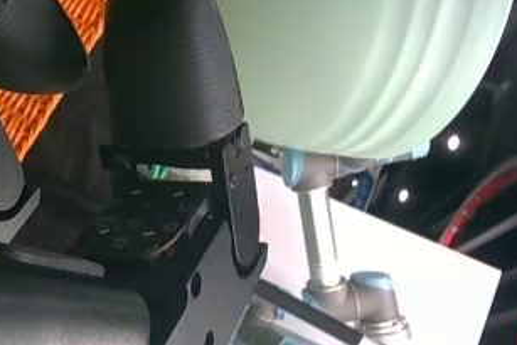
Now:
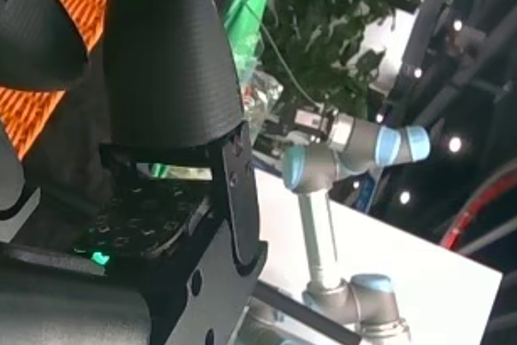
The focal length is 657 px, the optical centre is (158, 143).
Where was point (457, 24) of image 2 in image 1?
hidden
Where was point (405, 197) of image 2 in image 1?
[403, 195]
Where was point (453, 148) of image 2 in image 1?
[452, 147]
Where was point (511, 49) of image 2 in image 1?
[509, 47]
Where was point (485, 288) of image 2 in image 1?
[484, 285]
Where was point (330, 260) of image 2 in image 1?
[330, 257]
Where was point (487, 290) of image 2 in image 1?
[486, 287]
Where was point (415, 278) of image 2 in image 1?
[415, 276]
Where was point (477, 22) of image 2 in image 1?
hidden
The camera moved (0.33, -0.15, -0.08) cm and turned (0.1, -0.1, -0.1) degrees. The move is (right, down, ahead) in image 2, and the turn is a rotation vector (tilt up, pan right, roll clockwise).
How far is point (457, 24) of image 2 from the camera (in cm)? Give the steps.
In image 1: hidden, so can't triangulate
Estimated depth ≈ 600.2 cm
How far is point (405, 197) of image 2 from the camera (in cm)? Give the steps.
In image 1: (403, 195)
Lens distortion: small
Corrected for the turn = (403, 195) rotated by (-0.1, 0.1, 0.1) degrees = (404, 197)
Shift in x = 404 - 405 = -1 px, too small to triangulate
Estimated depth ≈ 630.3 cm
